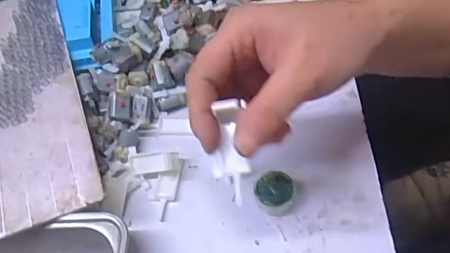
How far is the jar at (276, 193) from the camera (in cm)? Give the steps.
Endpoints: (275, 170), (275, 215)
Actual size ≈ 3.6 cm
Size in the image = 215 - 170 = 45 px
Focal length ≈ 430 px
Depth = focal length · actual size / size in the image = 430 · 3.6 / 45 = 34.4 cm
